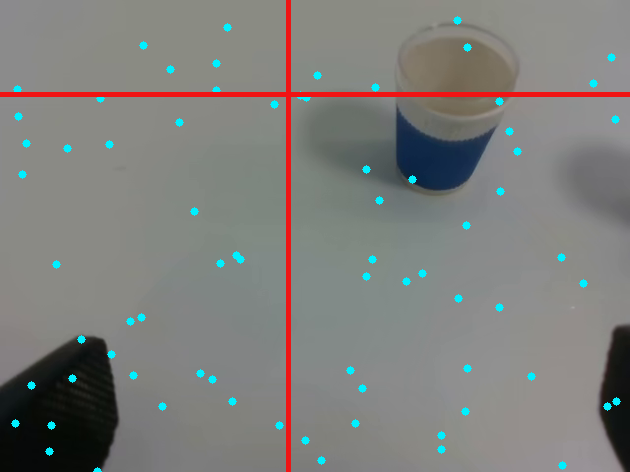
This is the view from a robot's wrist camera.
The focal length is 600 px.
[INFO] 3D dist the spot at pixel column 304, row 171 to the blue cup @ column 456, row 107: 13.1 cm.
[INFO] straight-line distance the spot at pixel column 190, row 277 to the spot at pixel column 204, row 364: 5.9 cm.
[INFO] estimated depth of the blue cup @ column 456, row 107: 32.9 cm.
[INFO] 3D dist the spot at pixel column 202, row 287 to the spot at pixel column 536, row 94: 29.3 cm.
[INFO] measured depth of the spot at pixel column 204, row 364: 35.0 cm.
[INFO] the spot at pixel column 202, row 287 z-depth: 37.7 cm.
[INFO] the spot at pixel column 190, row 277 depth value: 38.1 cm.
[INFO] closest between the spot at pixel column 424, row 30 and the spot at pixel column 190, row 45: The spot at pixel column 424, row 30.
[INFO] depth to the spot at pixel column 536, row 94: 46.4 cm.
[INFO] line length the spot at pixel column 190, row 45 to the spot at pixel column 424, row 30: 22.8 cm.
